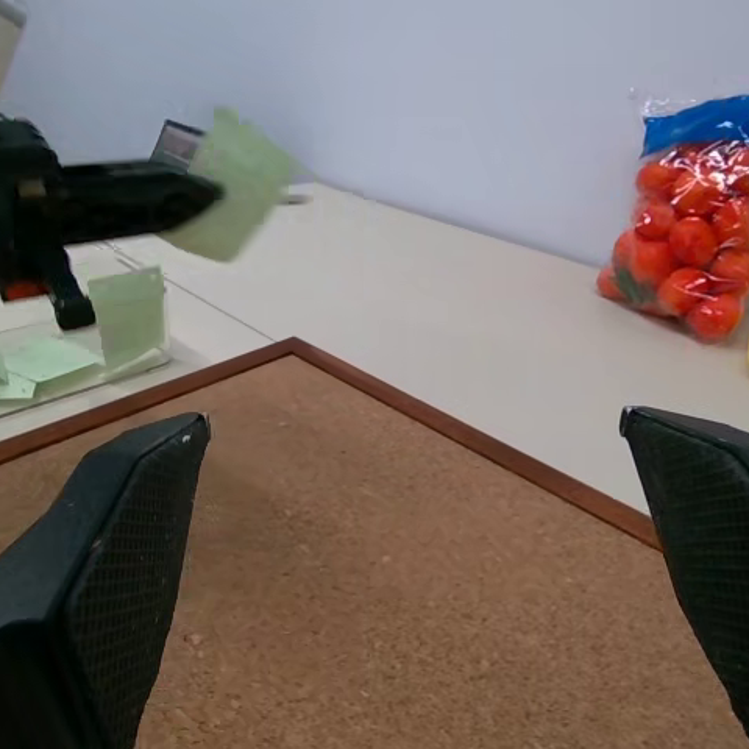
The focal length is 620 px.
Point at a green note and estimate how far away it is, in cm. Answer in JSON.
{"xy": [227, 183], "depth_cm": 28.6}
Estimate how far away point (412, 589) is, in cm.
25.3
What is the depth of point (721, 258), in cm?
50.2
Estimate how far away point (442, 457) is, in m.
0.334
